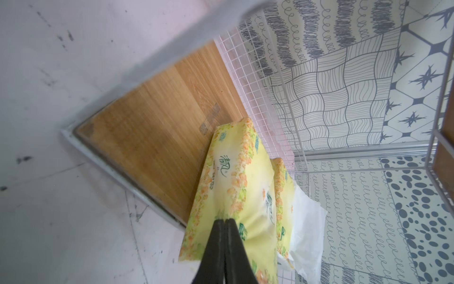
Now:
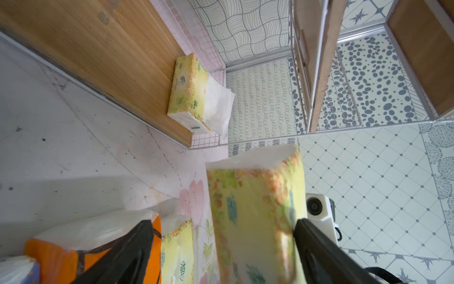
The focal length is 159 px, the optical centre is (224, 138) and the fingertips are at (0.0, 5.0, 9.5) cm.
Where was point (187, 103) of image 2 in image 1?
[274, 233]
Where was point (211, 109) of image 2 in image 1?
[296, 234]
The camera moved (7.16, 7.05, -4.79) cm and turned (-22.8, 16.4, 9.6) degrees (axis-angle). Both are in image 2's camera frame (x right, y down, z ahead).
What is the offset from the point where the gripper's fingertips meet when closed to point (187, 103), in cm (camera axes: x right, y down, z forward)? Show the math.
In image 1: (274, 233)
Lens distortion: small, but non-square pixels can throw off triangulation
Depth ≈ 27.1 cm
Right of the camera ≈ -6.2 cm
Down from the camera ≈ -5.5 cm
Offset = (right, down, depth) - fingertips = (-6.2, -5.5, 27.1) - (0.0, 5.0, 9.5) = (-6.2, -10.5, 17.6) cm
If I closed now, would that point be between the fingertips? no
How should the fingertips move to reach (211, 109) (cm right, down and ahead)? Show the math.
In image 1: (296, 234)
Lens distortion: small, but non-square pixels can throw off triangulation
Depth ≈ 33.8 cm
Right of the camera ≈ -2.7 cm
Down from the camera ≈ -5.7 cm
Offset = (right, down, depth) - fingertips = (-2.7, -5.7, 33.8) - (0.0, 5.0, 9.5) = (-2.7, -10.7, 24.3) cm
If I closed now, would that point be between the fingertips? no
